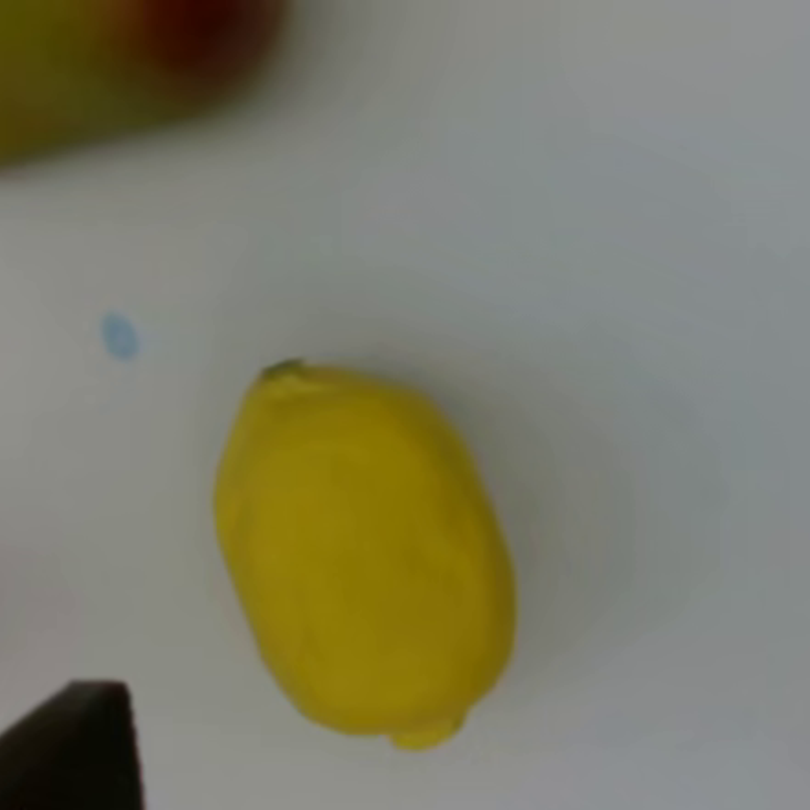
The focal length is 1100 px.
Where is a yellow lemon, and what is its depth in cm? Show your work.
Pixel: (364, 553)
Opposite edges: (291, 363), (439, 741)
Apparent size = sqrt((439 - 291)^2 + (741 - 363)^2) = 406 px
Real size ≈ 9.0 cm
Distance = focal length * real size / apparent size = 1100 * 9.0 / 406 = 24.4 cm
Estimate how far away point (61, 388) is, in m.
0.272
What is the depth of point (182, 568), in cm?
27.5
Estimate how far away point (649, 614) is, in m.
0.294
